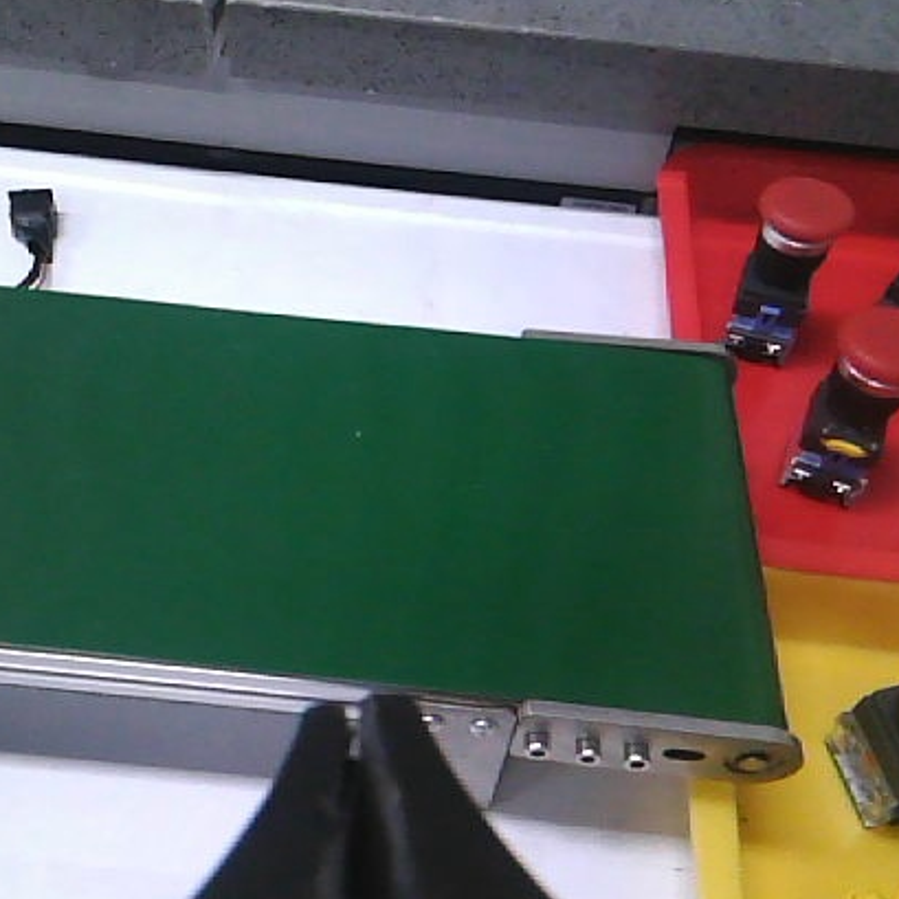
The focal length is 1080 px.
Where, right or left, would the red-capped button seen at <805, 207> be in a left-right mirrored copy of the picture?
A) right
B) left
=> B
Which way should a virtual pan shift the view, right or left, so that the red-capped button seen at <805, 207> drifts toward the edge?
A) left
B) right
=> A
